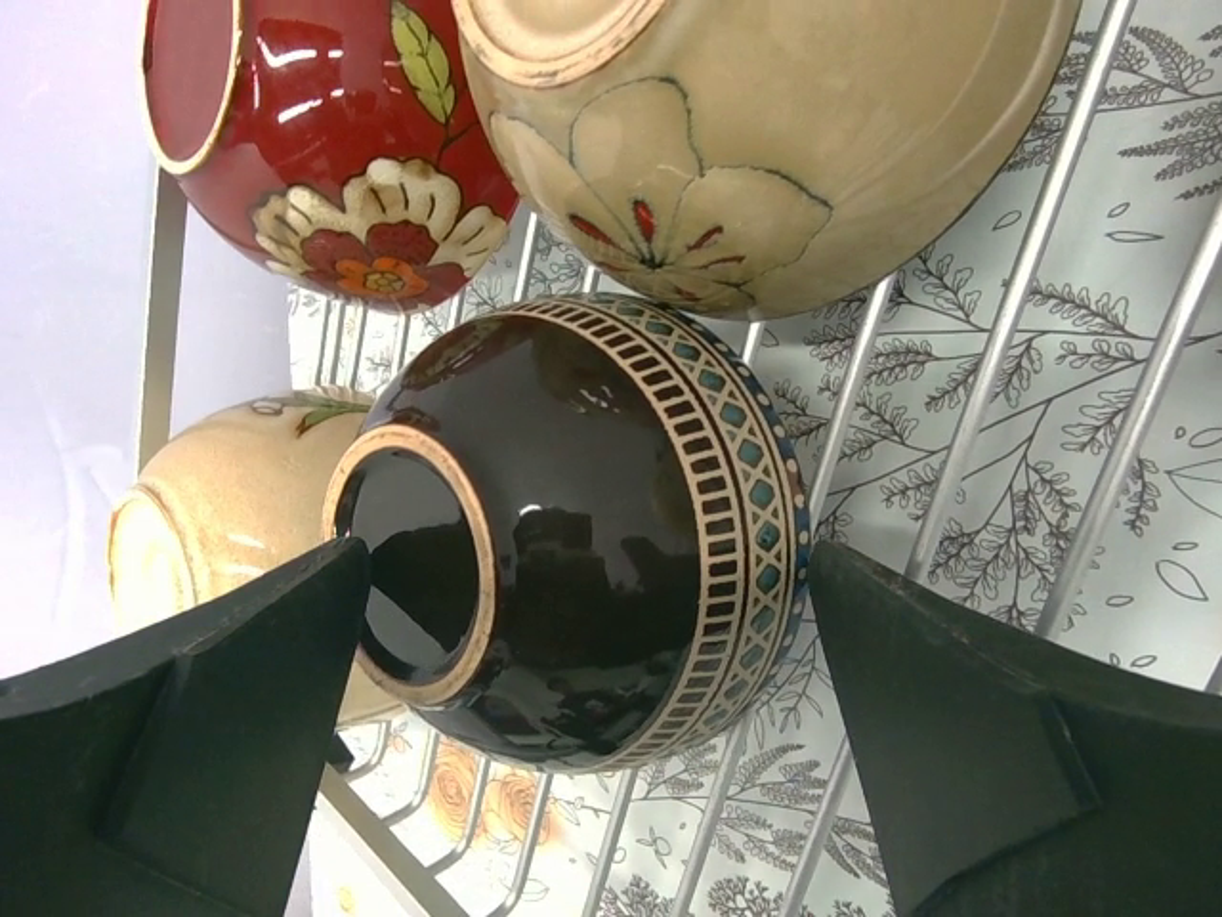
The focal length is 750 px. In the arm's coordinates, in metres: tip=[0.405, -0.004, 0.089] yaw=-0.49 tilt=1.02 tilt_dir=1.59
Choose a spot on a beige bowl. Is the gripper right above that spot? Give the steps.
Beige bowl: at (749, 157)
Going straight down, the gripper lands at: (589, 556)
Error right in the image ≈ 0.043 m
Error up in the image ≈ 0.065 m
Image right, in the arm's axes = (cos(yaw), sin(yaw)) = (cos(-0.49), sin(-0.49)) = (0.882, -0.471)
Image up, in the arm's axes = (-sin(yaw), cos(yaw)) = (0.471, 0.882)
Move = error right × image right + error up × image up = 0.043 × (0.882, -0.471) + 0.065 × (0.471, 0.882) = (0.069, 0.037) m
New position = tip + move = (0.405, -0.004) + (0.069, 0.037) = (0.474, 0.033) m
Distance to move = √(0.069² + 0.037²) = 0.078 m
Lined up (within 0.02 m)? 0.078 ≥ 0.02, so no
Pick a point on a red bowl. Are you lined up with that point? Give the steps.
Red bowl: at (316, 128)
Going straight down, the gripper lands at: (589, 556)
Error right in the image ≈ -0.060 m
Error up in the image ≈ 0.091 m
Image right, in the arm's axes = (cos(yaw), sin(yaw)) = (cos(-0.49), sin(-0.49)) = (0.882, -0.471)
Image up, in the arm's axes = (-sin(yaw), cos(yaw)) = (0.471, 0.882)
Move = error right × image right + error up × image up = -0.060 × (0.882, -0.471) + 0.091 × (0.471, 0.882) = (-0.010, 0.109) m
New position = tip + move = (0.405, -0.004) + (-0.010, 0.109) = (0.395, 0.105) m
Distance to move = √((-0.010)² + 0.109²) = 0.109 m
Lined up (within 0.02 m)? 0.109 ≥ 0.02, so no
